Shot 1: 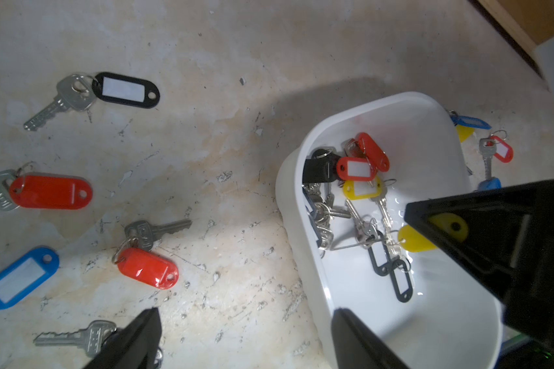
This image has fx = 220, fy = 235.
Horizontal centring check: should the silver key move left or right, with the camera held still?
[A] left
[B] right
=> B
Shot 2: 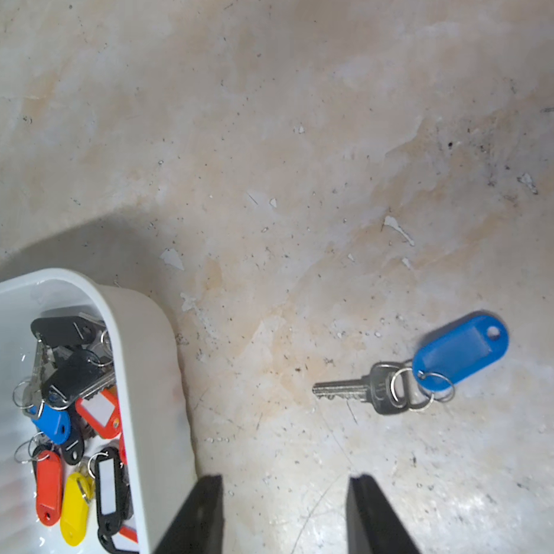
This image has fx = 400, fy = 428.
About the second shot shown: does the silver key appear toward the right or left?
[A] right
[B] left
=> A
